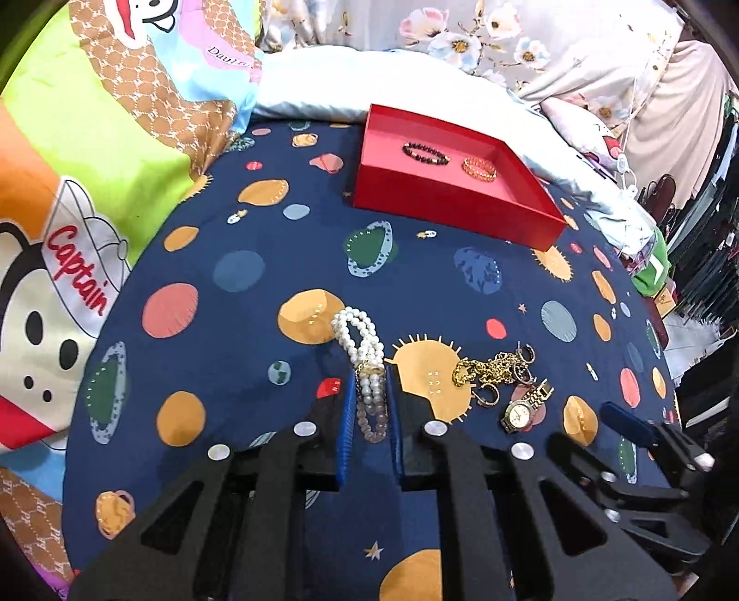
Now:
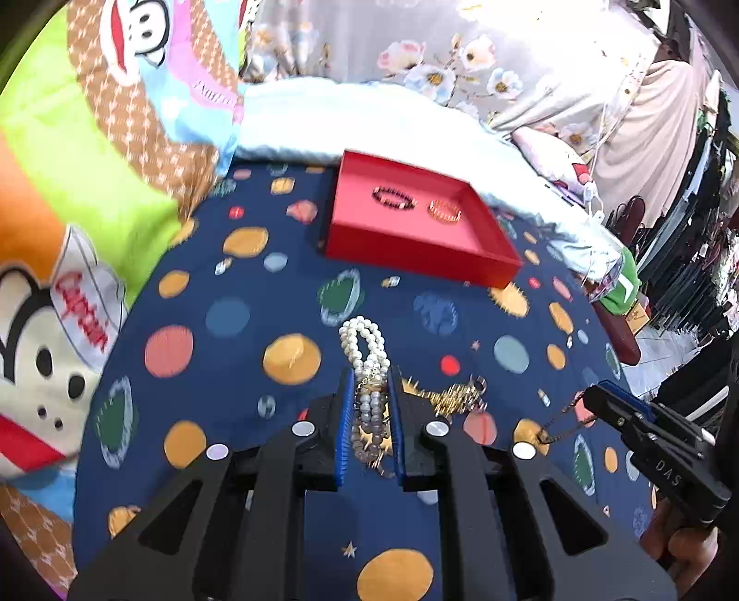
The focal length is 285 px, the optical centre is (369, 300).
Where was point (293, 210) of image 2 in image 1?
[317, 161]
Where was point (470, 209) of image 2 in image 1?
[506, 168]
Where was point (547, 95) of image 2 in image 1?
[575, 66]
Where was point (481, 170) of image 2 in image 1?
[514, 132]
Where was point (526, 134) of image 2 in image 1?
[555, 104]
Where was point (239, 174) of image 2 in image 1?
[258, 131]
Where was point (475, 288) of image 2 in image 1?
[517, 247]
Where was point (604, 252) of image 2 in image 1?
[638, 227]
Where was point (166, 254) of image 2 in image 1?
[175, 209]
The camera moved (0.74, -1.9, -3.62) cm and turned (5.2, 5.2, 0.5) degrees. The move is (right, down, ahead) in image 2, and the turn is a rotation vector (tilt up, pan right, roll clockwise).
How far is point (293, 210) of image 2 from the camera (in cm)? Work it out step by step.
Match in image 1: (317, 161)
Lens distortion: too large to triangulate
Depth by eye ≈ 35.8 cm
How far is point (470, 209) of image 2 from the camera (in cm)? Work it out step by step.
Match in image 1: (506, 168)
Lens distortion: too large to triangulate
Depth by eye ≈ 46.2 cm
